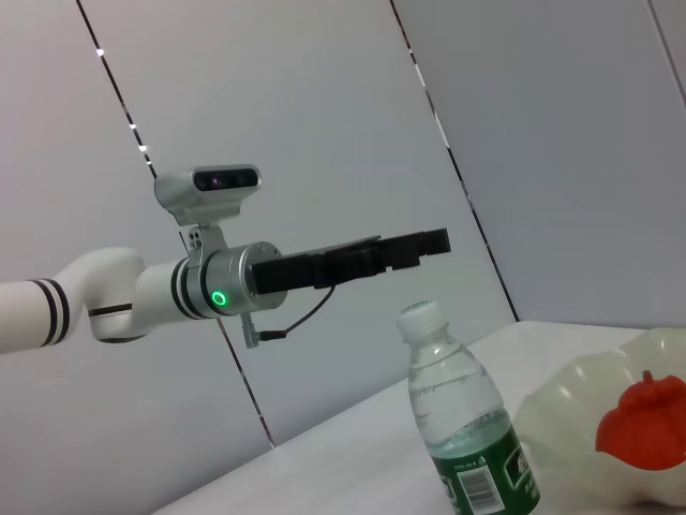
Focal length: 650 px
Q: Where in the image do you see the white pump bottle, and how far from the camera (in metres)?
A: I can't find the white pump bottle in this picture.
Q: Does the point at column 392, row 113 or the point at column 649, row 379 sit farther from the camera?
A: From the camera's viewpoint, the farther of the point at column 392, row 113 and the point at column 649, row 379 is the point at column 392, row 113.
